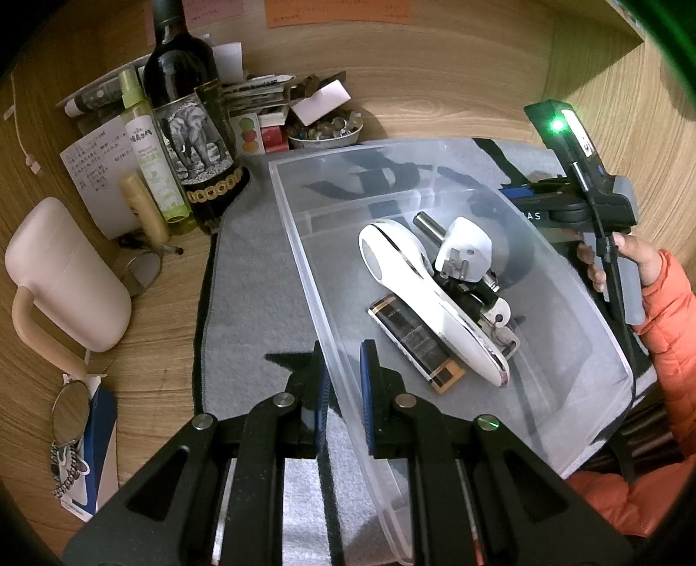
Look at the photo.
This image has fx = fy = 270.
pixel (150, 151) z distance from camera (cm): 19.2
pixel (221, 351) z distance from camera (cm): 18.2
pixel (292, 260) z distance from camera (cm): 23.1
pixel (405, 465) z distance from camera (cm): 13.4
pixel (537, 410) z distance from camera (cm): 14.4
